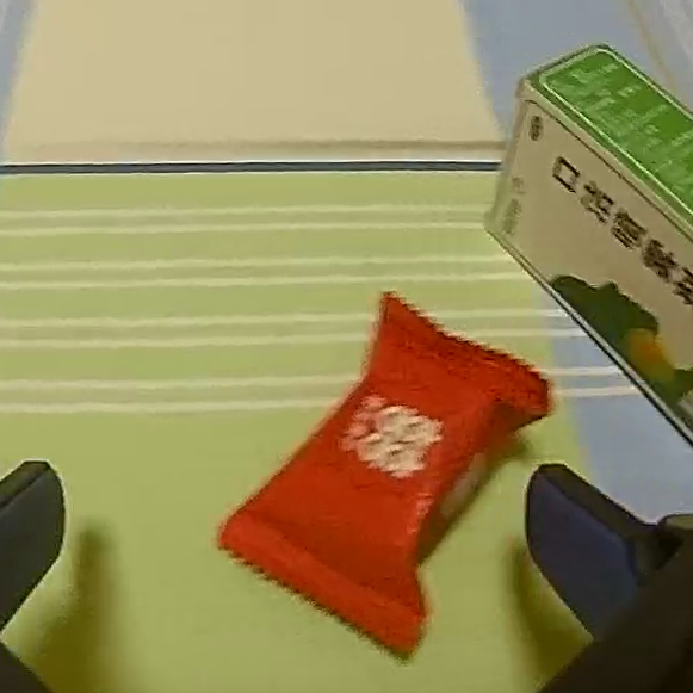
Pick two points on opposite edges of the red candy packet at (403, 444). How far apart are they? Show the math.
Physical span ≈ 6.3 cm
Edge pixels: (312, 599), (465, 340)
Span in the image = √((465 - 312)² + (599 - 340)²) = 301 px
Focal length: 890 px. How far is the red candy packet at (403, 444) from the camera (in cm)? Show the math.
Distance from the camera = focal length × physical span / span in the image = 890 × 6.3 / 301 = 18.6 cm
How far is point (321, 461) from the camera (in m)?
0.178
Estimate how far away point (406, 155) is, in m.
0.253
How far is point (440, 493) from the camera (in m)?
0.168
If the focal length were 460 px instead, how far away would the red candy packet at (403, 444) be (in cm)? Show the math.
Distance from the camera = focal length × physical span / span in the image = 460 × 6.3 / 301 = 9.6 cm
